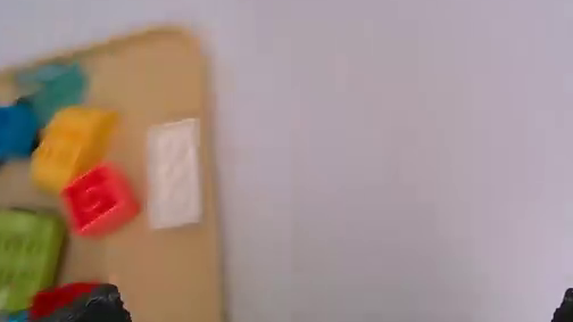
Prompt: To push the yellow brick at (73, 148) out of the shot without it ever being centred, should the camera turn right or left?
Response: Right

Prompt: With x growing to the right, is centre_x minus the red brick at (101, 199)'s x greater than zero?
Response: Yes

